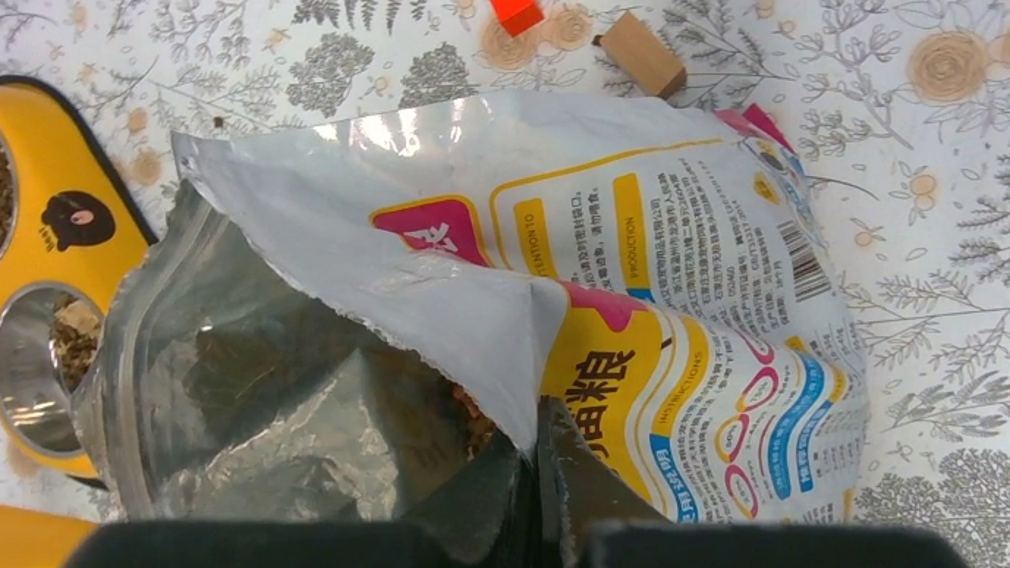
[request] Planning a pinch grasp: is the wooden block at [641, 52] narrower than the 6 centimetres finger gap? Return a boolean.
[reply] true
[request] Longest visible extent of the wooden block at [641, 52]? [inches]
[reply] Best guess, 2.2 inches.
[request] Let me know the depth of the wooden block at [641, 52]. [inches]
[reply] It's about 14.7 inches away.
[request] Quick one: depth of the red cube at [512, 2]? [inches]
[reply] I'd estimate 15.5 inches.
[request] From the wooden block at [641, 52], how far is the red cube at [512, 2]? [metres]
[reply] Looks like 0.089 metres.
